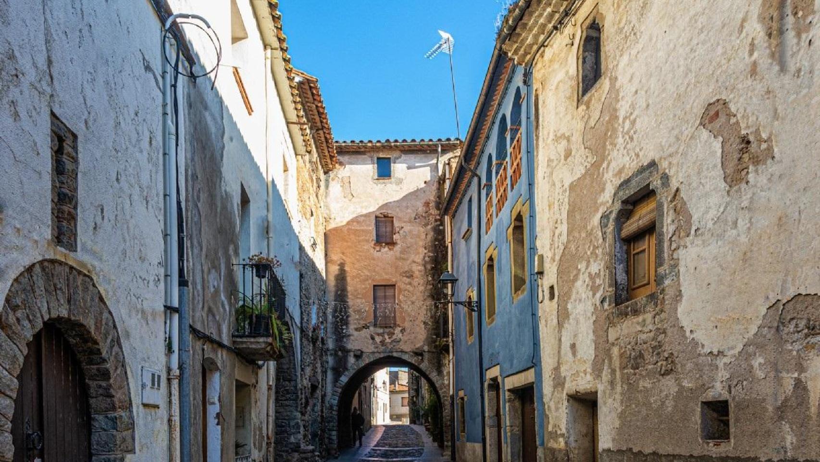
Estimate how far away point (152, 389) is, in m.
7.141
